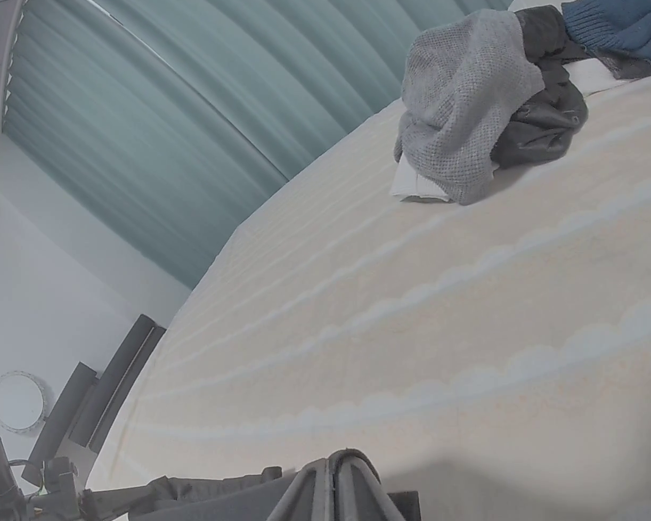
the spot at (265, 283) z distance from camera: 458 mm
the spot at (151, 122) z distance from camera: 1487 mm
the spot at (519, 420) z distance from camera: 88 mm
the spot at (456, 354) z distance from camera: 133 mm
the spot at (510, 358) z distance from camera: 110 mm
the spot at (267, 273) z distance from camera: 485 mm
